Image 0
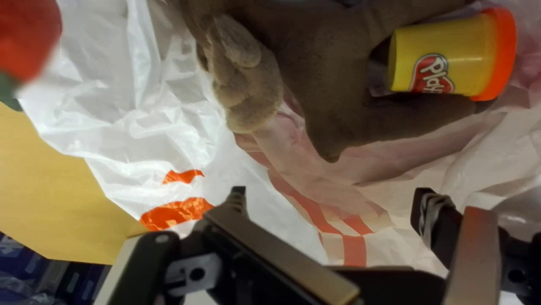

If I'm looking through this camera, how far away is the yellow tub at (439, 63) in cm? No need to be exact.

Looks like 18 cm.

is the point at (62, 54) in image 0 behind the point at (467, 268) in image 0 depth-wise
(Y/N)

Y.

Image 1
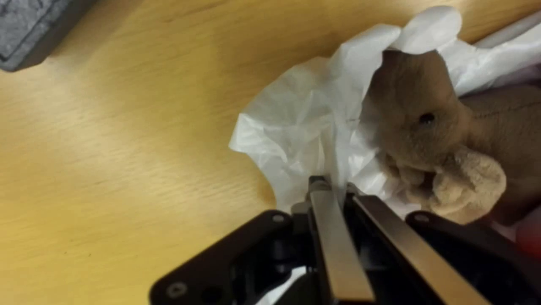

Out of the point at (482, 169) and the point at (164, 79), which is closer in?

That's the point at (482, 169).

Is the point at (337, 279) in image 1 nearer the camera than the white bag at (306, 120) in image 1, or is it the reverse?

The closer one is the point at (337, 279) in image 1.

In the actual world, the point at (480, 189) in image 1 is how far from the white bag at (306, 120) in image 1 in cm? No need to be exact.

Best guess: 10 cm.

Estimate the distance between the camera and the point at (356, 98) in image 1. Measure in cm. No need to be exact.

It's about 15 cm away.

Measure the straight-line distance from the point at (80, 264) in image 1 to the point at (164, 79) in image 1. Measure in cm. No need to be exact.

About 22 cm.

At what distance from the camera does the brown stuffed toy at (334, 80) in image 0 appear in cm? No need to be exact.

That's 20 cm.

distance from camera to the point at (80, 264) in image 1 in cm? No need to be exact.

Around 31 cm.

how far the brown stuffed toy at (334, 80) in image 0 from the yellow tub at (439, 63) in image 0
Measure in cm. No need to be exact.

Looks like 6 cm.

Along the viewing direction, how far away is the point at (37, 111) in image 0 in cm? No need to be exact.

Somewhere near 19 cm.

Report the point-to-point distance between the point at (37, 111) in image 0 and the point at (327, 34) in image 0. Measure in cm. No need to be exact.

Straight line: 18 cm.

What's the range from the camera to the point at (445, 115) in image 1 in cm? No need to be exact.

Depth: 17 cm.

